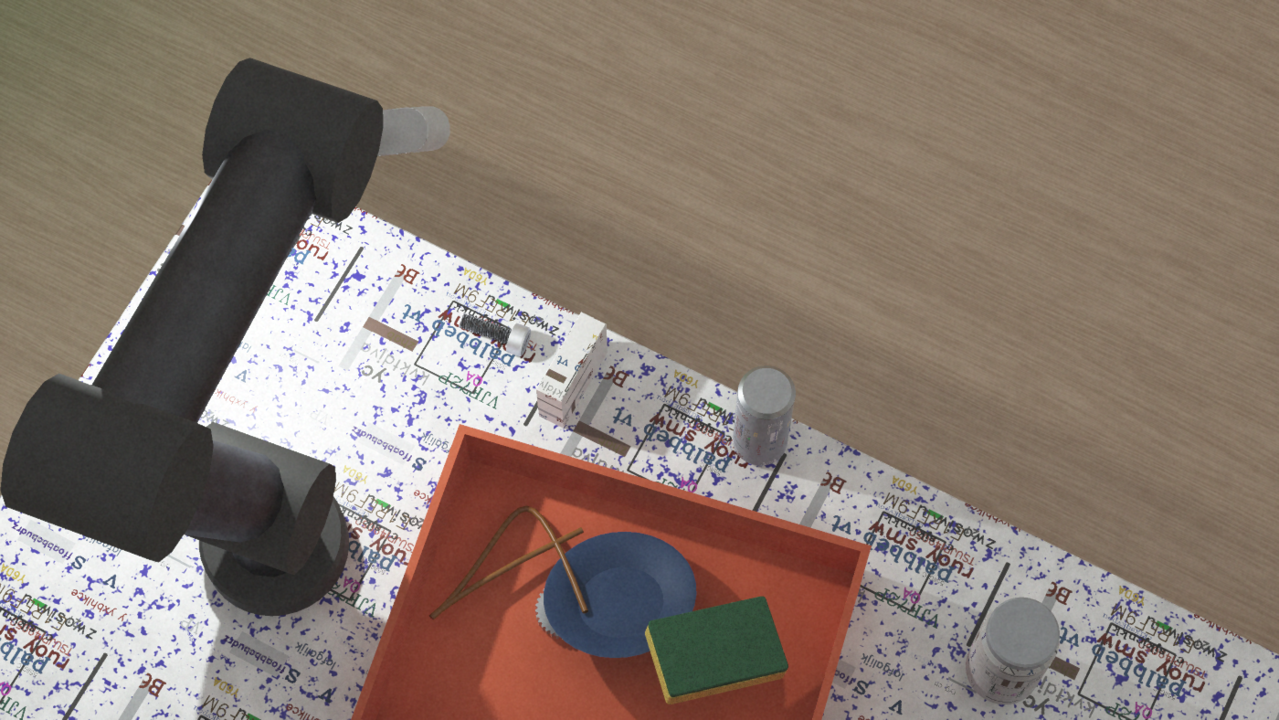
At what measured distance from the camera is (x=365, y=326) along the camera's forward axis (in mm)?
2269

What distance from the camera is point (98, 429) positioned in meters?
1.62

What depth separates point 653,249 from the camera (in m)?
3.15

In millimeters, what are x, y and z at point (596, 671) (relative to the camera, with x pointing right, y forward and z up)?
(-40, 2134, -289)

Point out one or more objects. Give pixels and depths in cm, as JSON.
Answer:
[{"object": "bolt", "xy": [501, 333], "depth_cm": 224.4}, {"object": "box", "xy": [572, 370], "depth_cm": 217.3}]

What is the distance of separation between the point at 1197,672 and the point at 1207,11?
142.8 centimetres

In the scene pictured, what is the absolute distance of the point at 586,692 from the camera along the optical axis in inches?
83.71

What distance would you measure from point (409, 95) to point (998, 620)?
1.50 m

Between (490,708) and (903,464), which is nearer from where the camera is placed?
(490,708)

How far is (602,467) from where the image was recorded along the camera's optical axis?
213.4 cm

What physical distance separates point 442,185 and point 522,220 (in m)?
0.12

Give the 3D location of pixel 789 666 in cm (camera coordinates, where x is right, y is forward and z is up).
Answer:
(14.0, 213.6, -28.5)

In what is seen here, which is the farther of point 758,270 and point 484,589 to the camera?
point 758,270

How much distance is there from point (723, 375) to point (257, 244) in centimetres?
137.0

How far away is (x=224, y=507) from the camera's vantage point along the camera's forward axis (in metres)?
1.83

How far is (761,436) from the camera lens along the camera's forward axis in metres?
2.13

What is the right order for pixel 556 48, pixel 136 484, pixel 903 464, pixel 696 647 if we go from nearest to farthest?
pixel 136 484, pixel 696 647, pixel 903 464, pixel 556 48

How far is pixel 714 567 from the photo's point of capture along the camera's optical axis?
7.125ft
